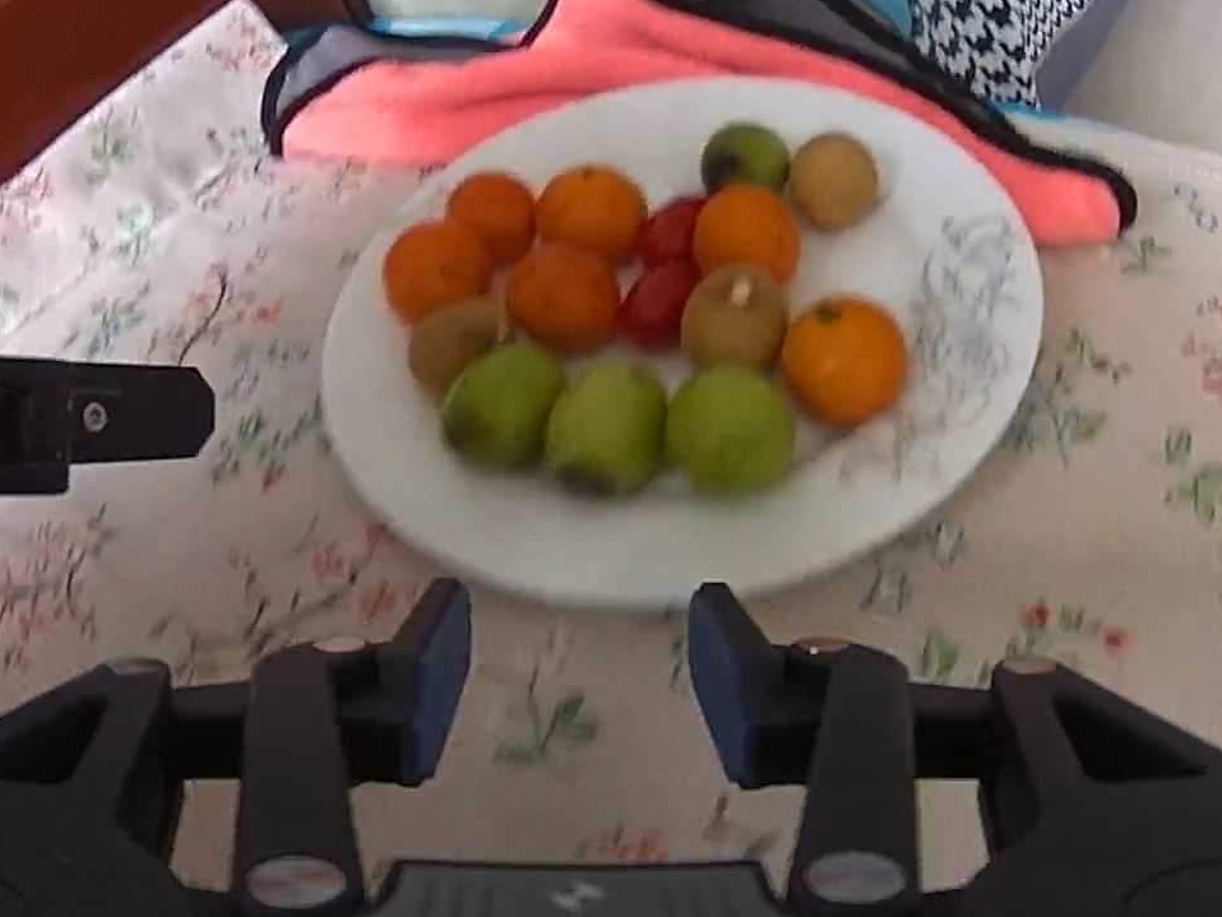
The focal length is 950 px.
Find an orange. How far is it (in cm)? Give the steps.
Pixel: (845, 347)
Endpoints: (810, 307), (879, 411)
Apparent span = √((879 − 810)² + (411 − 307)²) = 125 px
Physical span ≈ 3.0 cm
Distance = focal length × physical span ÷ apparent span = 950 × 3.0 ÷ 125 = 22.8 cm
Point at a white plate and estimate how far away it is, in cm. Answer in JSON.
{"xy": [944, 255], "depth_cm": 25.2}
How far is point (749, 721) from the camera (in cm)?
9.0
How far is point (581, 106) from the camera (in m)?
0.333
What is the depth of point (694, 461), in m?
0.210
